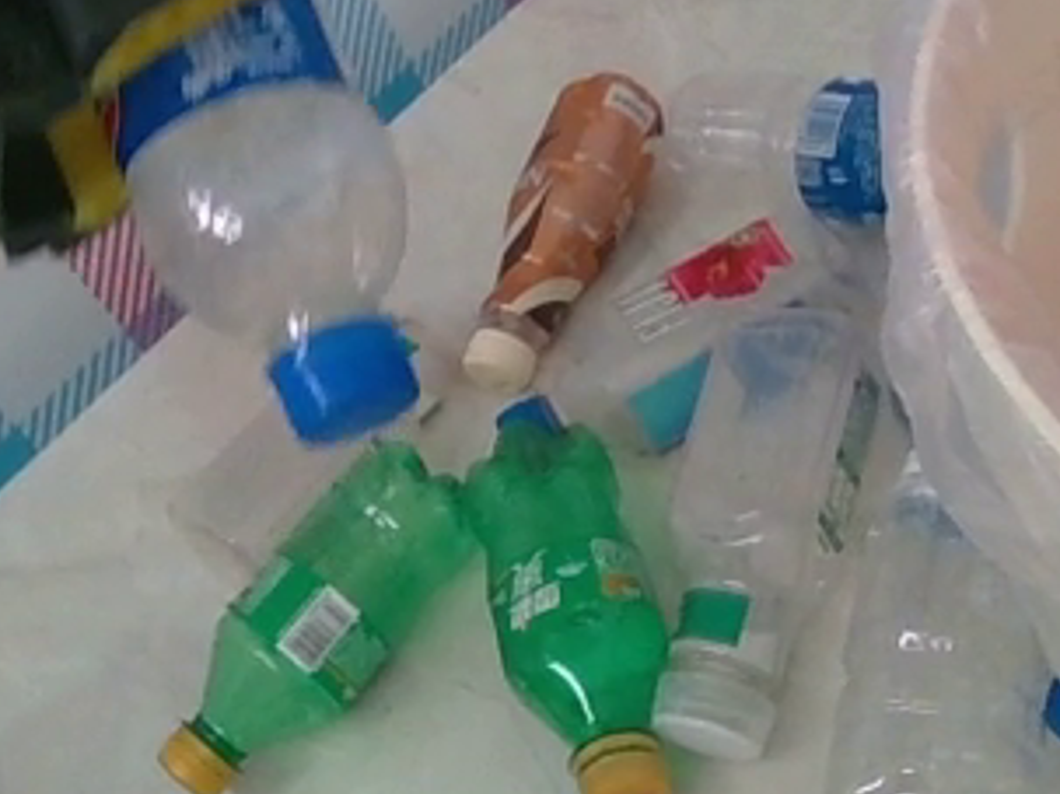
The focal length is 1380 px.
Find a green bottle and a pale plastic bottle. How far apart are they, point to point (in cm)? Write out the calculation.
Green bottle: at (306, 641), depth ≈ 53.2 cm
Pale plastic bottle: at (935, 750), depth ≈ 40.9 cm
Offset across the image ≈ 20.4 cm
Depth offset = 53.2 − 40.9 = 12.3 cm
Straight-line distance = √(offset across the image² + depth offset²) = √(20.4² + 12.3²) = 23.8 cm
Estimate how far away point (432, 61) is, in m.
0.945
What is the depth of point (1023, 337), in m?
0.185
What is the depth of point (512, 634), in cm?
49.4
